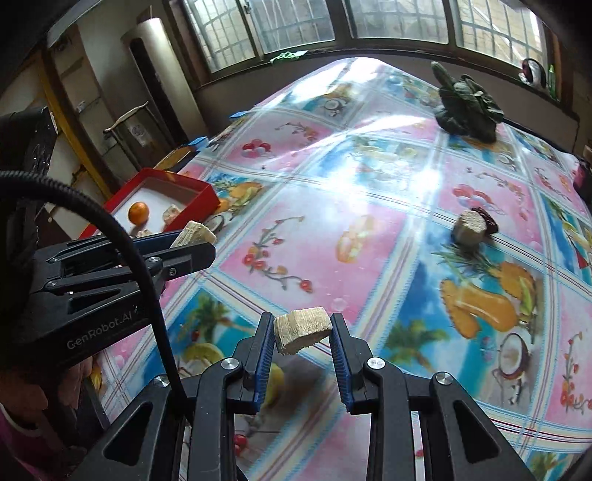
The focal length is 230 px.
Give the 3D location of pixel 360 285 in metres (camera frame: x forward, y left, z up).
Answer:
(0.156, -0.044, -0.016)

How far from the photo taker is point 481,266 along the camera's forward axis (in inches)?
5.41

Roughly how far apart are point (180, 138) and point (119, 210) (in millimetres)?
1616

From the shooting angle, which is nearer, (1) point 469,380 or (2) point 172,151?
(1) point 469,380

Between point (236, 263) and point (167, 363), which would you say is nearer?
point (167, 363)

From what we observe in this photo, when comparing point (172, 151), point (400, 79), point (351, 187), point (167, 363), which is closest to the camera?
point (167, 363)

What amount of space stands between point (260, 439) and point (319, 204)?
0.202 m

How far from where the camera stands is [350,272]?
6.46 inches

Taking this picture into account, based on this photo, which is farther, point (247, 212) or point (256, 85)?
point (256, 85)

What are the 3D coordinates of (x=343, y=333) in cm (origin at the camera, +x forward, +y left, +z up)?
(10.1, -2.1, -3.2)

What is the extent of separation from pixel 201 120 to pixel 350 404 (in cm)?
214.7

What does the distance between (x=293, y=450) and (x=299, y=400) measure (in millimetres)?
33

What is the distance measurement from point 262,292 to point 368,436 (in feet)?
0.413

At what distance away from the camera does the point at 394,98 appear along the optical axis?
0.323 m

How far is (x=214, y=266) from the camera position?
0.654 ft

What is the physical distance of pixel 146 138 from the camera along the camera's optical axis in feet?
4.048

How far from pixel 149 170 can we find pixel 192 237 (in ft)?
1.090

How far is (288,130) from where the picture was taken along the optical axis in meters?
0.315

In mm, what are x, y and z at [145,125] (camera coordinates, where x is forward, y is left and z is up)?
(1193, 1139, 1029)

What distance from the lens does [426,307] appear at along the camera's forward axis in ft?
0.440

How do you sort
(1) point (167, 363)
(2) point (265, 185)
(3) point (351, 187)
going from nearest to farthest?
(1) point (167, 363)
(3) point (351, 187)
(2) point (265, 185)

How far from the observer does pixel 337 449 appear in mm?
96

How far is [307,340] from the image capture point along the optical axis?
107 mm
